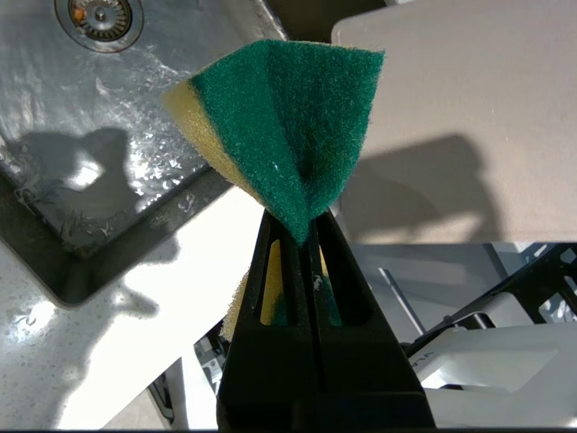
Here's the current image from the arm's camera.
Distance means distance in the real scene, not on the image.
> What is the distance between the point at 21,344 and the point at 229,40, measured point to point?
0.442 metres
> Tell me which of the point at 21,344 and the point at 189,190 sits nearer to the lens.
The point at 21,344
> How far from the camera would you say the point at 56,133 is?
0.441 metres
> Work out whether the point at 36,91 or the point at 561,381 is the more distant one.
The point at 36,91
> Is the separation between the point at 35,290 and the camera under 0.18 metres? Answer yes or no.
No
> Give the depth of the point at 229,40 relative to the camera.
0.539 metres
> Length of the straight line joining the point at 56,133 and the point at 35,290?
0.208 metres
